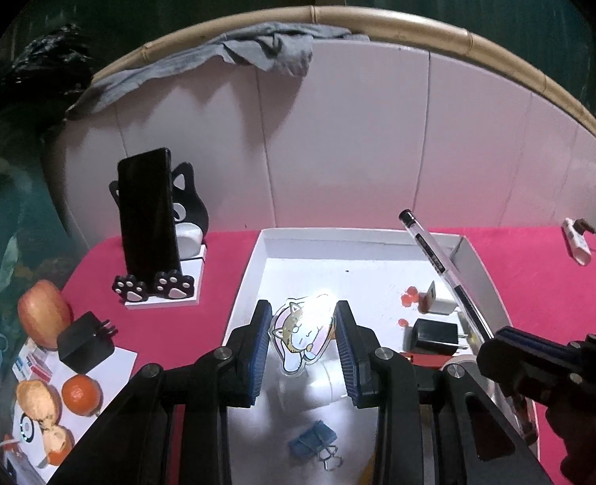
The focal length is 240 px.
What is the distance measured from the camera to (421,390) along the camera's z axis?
59mm

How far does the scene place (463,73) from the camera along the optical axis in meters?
0.19

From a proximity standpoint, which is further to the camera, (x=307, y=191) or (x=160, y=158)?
(x=307, y=191)

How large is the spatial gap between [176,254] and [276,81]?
0.696 ft

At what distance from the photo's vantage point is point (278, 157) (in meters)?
0.27

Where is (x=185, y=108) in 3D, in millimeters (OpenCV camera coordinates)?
(-130, -155, 229)

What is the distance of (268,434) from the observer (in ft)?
0.46

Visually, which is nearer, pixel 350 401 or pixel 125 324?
pixel 350 401

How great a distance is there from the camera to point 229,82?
8.48 inches

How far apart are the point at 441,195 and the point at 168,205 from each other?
0.34 meters

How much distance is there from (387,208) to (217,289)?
0.780 feet

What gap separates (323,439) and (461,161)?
346 mm

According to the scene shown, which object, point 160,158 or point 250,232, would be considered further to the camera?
point 250,232

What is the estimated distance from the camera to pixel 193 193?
0.851ft

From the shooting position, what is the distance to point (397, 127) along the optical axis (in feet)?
0.80

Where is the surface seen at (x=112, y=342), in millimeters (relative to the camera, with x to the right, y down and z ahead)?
(-203, 107, 192)

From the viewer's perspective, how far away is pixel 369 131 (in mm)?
251

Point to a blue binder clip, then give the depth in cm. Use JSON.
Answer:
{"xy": [312, 443], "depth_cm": 12.8}
